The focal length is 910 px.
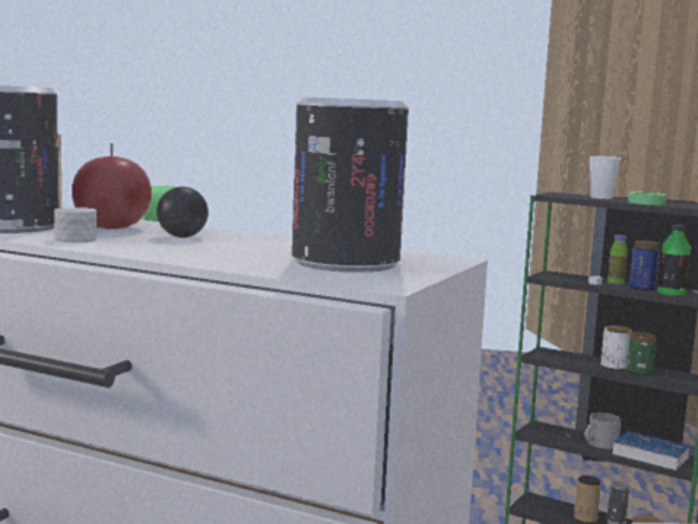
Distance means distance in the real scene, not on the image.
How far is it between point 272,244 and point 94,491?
8.58 inches

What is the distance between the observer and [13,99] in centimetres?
66.5

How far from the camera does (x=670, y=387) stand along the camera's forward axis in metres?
2.388

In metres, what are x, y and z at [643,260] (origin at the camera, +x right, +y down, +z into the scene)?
(0.784, -0.004, 2.425)

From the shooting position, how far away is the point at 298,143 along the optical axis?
0.588 m

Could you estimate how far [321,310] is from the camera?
0.526m

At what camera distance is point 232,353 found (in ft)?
1.829

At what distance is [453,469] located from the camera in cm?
63.6

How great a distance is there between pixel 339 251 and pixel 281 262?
53 millimetres

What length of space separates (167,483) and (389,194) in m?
0.239

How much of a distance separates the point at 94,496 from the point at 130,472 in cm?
4.1

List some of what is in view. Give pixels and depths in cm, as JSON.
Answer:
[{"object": "can", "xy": [349, 183], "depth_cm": 57.0}, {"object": "ball", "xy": [181, 212], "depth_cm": 67.6}, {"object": "cylinder", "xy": [75, 225], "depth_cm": 64.9}]

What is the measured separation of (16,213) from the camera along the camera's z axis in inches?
26.74

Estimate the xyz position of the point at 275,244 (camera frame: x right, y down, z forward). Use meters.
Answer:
(-0.056, -0.013, 0.686)

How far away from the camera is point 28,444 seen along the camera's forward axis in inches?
25.40
